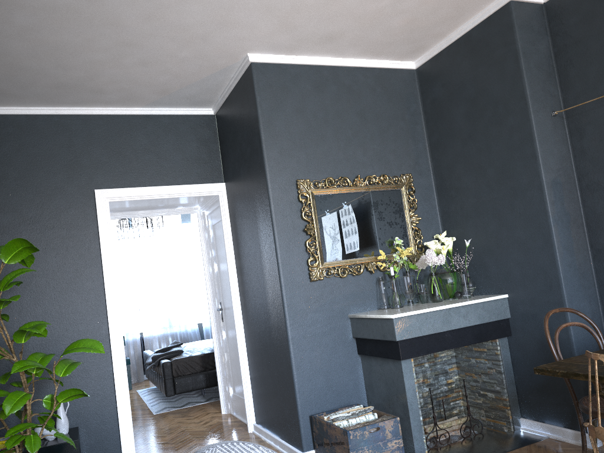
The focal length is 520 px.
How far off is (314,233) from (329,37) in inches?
56.6

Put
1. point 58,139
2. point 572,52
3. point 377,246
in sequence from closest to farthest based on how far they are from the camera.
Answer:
point 572,52 < point 377,246 < point 58,139

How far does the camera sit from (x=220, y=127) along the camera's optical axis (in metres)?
4.86

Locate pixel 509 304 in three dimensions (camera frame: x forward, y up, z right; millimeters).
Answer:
(3795, -502, 1504)

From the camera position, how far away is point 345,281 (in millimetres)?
3990

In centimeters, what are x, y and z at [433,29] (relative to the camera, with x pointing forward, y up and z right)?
(393, 154, 99)

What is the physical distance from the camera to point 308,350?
149 inches

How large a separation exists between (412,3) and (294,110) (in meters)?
1.12

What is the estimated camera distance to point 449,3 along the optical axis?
3.56 metres

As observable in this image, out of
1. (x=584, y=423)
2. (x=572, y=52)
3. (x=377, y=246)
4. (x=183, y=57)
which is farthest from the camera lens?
(x=377, y=246)

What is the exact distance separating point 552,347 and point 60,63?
3.61 m

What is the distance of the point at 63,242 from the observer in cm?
431

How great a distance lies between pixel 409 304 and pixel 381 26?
205 cm

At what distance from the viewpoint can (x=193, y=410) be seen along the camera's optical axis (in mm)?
5900

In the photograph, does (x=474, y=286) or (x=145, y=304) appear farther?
(x=145, y=304)

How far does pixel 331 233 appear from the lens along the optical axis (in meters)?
3.98

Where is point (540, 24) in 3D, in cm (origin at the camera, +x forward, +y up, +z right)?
(361, 145, 164)

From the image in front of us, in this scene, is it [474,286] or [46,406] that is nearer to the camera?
[46,406]

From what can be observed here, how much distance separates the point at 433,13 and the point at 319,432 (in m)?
3.02

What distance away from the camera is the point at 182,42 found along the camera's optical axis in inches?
141

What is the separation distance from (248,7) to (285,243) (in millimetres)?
1604

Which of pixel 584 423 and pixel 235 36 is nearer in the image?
pixel 584 423

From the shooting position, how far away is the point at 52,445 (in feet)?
11.9
